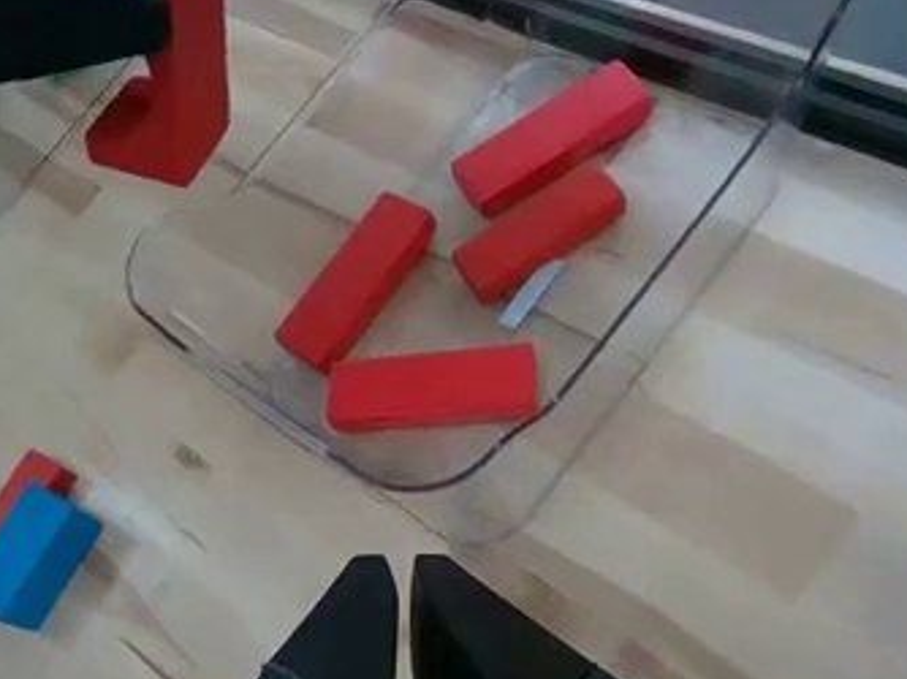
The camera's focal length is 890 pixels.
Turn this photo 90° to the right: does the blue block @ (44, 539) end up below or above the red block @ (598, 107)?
above
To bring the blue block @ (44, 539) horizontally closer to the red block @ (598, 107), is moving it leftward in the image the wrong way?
yes
